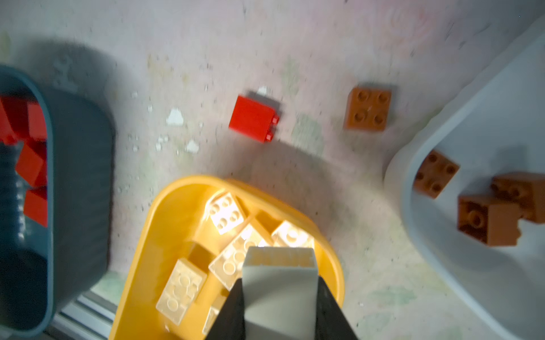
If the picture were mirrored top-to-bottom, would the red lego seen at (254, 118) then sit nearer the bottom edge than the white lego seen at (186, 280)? yes
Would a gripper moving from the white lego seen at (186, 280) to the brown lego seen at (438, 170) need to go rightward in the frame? yes
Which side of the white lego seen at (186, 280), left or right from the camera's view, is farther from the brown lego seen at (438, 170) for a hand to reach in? left
